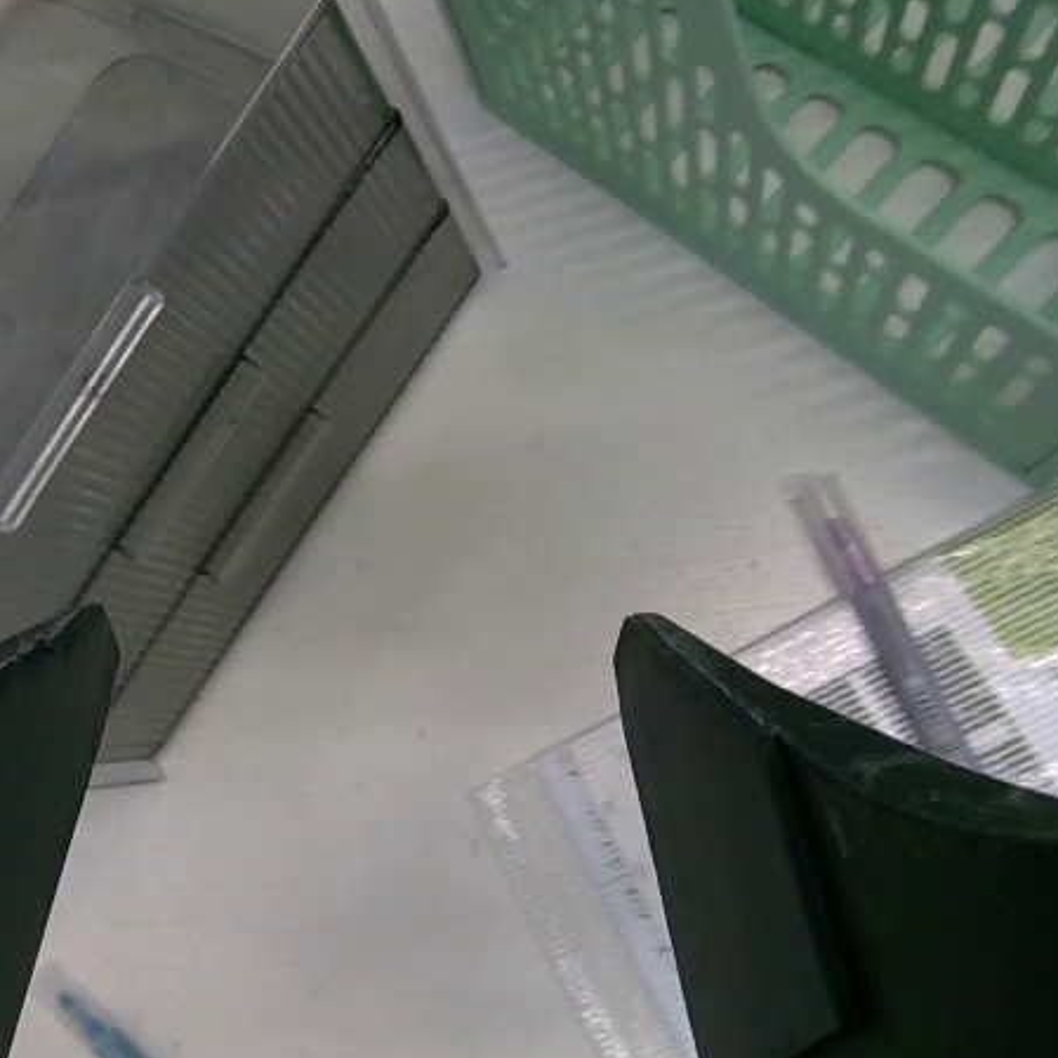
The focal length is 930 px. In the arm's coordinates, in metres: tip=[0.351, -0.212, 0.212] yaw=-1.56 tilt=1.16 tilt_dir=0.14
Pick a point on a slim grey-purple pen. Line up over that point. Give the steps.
Slim grey-purple pen: pixel (875, 611)
Spot straight below the gripper: (540, 705)
Error right in the image ≈ 0.111 m
Error up in the image ≈ 0.027 m
Image right, in the arm's axes = (cos(yaw), sin(yaw)) = (cos(-1.56), sin(-1.56)) = (0.011, -1.000)
Image up, in the arm's axes = (-sin(yaw), cos(yaw)) = (1.000, 0.011)
Move = error right × image right + error up × image up = 0.111 × (0.011, -1.000) + 0.027 × (1.000, 0.011) = (0.028, -0.111) m
Target = tip + move = (0.351, -0.212) + (0.028, -0.111) = (0.379, -0.323) m
Length of the move = √(0.028² + (-0.111)²) = 0.114 m
Lined up already (within 0.02 m)? 0.114 ≥ 0.02, so no
